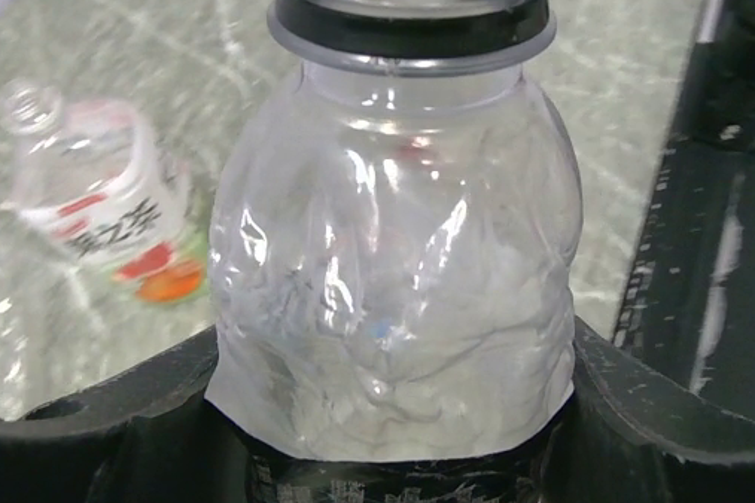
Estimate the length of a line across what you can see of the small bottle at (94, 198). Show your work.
Actual span ≈ 9.8 cm
Edge pixels: (57, 247), (151, 126)
Span in pixels = √((151 − 57)² + (247 − 126)²) = 153 px
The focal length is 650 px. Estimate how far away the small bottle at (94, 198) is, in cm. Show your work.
Depth = focal length × actual span / span in pixels = 650 × 9.8 / 153 = 41.6 cm
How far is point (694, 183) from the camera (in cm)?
55.3
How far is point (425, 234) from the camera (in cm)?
7.8
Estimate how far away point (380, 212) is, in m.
0.08
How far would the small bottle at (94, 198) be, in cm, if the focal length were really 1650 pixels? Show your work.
Depth = focal length × actual span / span in pixels = 1650 × 9.8 / 153 = 105.7 cm
